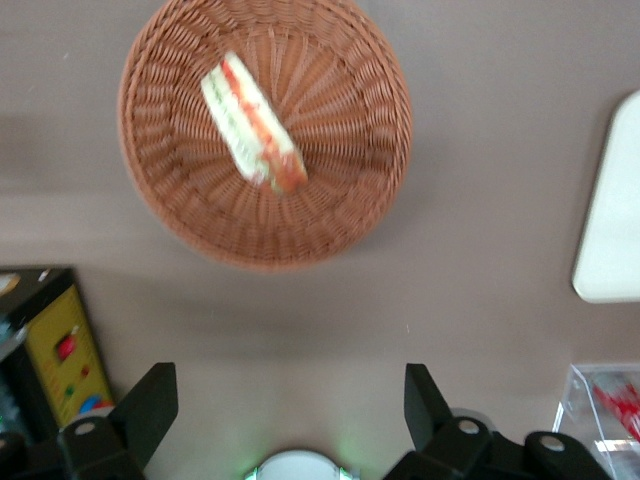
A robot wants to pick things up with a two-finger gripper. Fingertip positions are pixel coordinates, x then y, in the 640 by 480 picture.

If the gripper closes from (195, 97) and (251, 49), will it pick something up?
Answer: No

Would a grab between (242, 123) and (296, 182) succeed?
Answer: No

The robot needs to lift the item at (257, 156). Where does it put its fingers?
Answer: [[219, 161], [288, 102]]

